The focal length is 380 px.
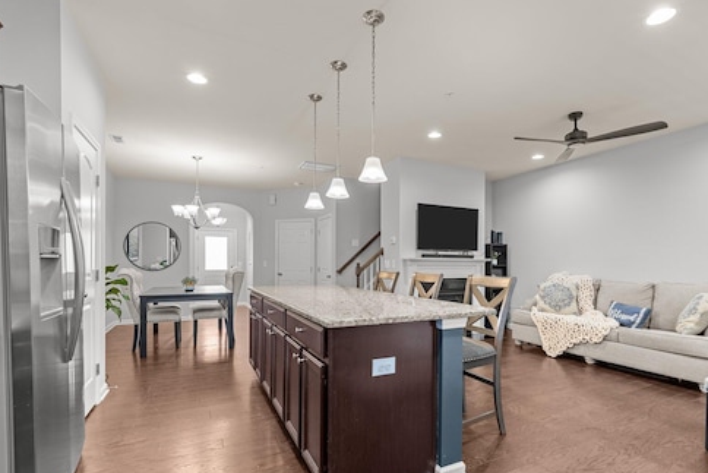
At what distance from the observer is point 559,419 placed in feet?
8.26

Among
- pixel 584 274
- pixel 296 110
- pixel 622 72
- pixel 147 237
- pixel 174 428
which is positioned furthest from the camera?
pixel 147 237

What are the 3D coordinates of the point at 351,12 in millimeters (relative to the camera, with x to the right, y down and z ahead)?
(1, -1380, 2455)

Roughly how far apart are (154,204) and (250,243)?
195cm

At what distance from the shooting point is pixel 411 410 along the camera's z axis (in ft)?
5.82

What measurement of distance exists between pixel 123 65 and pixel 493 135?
3.78 meters

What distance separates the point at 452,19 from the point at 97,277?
3168 millimetres

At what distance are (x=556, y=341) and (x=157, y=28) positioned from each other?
480 cm

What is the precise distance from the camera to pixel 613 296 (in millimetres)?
4534

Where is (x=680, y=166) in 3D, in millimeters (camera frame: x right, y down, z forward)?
(3850, -818, 4218)

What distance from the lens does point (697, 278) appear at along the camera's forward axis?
157 inches

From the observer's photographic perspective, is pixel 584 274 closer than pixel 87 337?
No

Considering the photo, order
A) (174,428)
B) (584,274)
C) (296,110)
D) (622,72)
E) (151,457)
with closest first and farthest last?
1. (151,457)
2. (174,428)
3. (622,72)
4. (296,110)
5. (584,274)

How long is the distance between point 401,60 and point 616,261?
4.05m

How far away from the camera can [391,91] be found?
353cm

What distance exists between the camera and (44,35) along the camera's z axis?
2.42 meters

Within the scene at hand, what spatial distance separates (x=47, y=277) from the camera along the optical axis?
60.0 inches

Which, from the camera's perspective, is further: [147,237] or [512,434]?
[147,237]

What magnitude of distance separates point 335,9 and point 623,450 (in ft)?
10.5

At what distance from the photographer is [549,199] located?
591 cm

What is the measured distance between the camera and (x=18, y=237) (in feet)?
4.55

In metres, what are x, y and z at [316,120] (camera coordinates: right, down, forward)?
(-0.39, -1.27, 4.33)

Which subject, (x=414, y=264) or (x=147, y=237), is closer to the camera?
(x=414, y=264)
